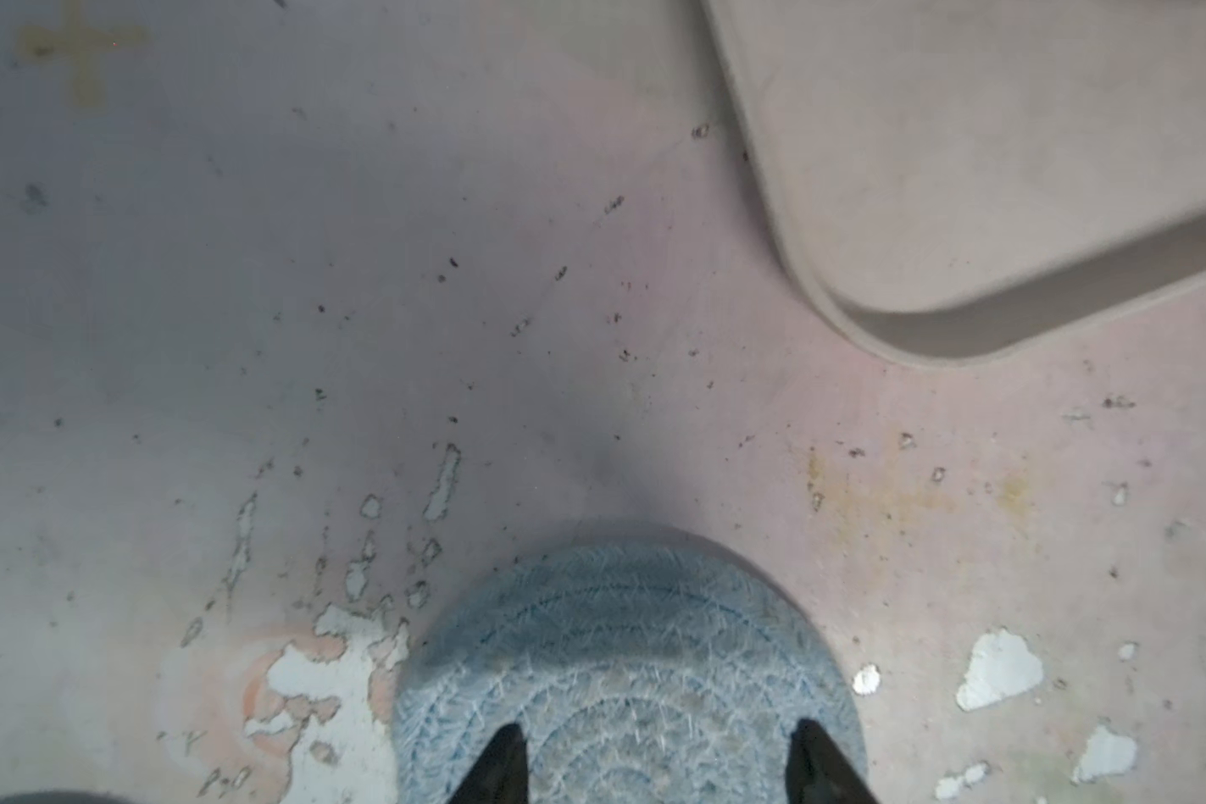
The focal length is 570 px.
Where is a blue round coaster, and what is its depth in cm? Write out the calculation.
Position in the image: (656, 669)
Edges: (396, 712), (855, 712)
Apparent size = 855 - 396 = 459 px
Actual size ~ 10.6 cm
Distance = focal length * actual size / apparent size = 570 * 10.6 / 459 = 13.2 cm
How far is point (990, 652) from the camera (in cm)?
13.8
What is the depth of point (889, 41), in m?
0.12
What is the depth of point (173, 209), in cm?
11.8
